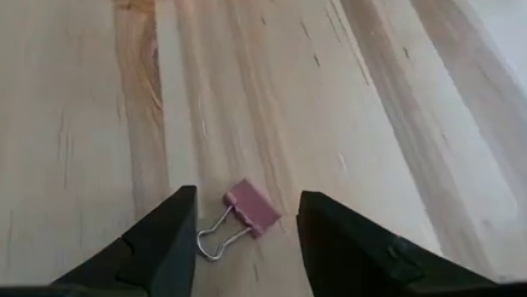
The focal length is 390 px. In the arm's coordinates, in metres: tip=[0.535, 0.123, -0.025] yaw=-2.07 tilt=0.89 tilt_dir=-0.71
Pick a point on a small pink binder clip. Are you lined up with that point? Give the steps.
Small pink binder clip: at (239, 216)
Where the gripper would land, going straight down: (234, 221)
Offset right in the picture ~ 0.001 m
Offset up in the picture ~ 0.002 m
Picture right, in the arm's axes = (cos(yaw), sin(yaw)) = (cos(-2.07), sin(-2.07)) = (-0.479, -0.878)
Picture up, in the arm's axes = (-sin(yaw), cos(yaw)) = (0.878, -0.479)
Move = offset right * picture right + offset up * picture up = 0.001 * (-0.479, -0.878) + 0.002 * (0.878, -0.479) = (0.001, -0.002) m
Goal = tip + move = (0.535, 0.123) + (0.001, -0.002) = (0.536, 0.121) m
Length of the move = sqrt(0.001**2 + (-0.002)**2) = 0.002 m
Lined up (within 0.02 m)? 0.002 < 0.02, so yes
